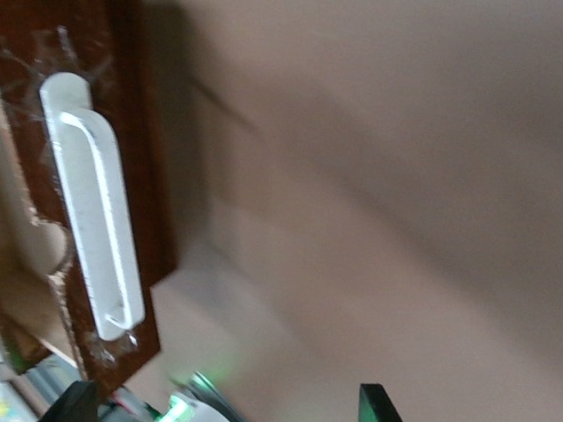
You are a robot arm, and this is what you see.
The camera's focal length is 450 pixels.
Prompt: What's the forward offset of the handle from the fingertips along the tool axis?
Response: About 16.0 cm

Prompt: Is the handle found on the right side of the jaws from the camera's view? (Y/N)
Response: N

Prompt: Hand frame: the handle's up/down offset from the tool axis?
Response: 3.4 cm up

